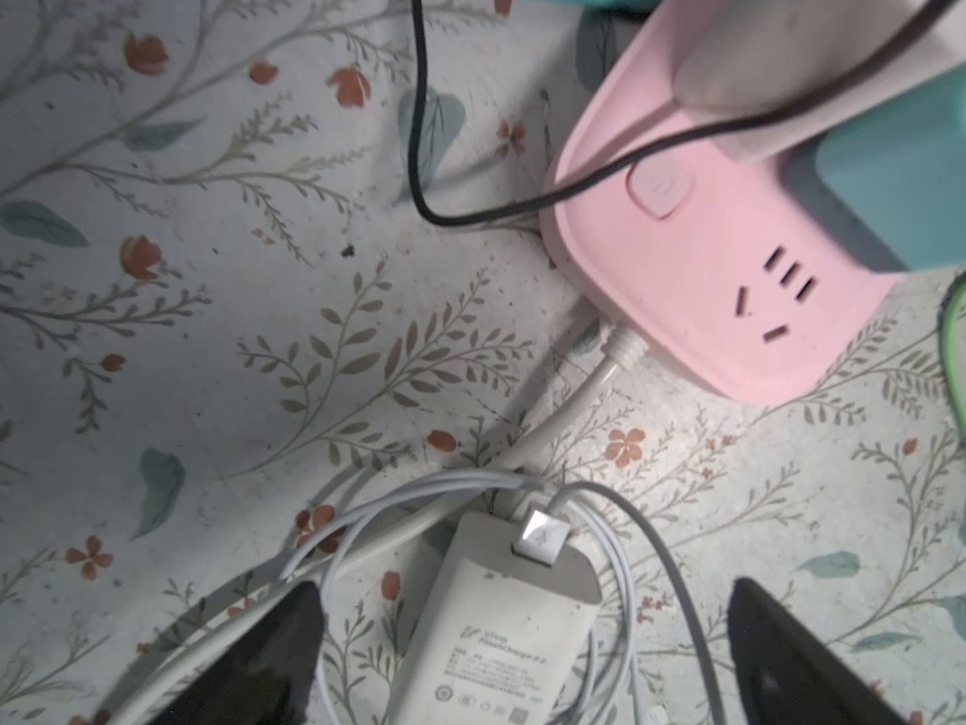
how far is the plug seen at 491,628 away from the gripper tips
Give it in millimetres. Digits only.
40

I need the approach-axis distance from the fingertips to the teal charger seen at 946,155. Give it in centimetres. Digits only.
2.8

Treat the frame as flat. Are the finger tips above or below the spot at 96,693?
above

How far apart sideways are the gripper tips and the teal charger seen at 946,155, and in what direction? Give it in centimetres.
8.0 to the right

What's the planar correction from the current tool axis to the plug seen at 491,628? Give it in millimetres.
8 to the left / 35 down

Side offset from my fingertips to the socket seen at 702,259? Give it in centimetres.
5.0 to the right

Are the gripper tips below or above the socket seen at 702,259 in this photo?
below

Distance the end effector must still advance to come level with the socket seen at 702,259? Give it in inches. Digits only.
2.3

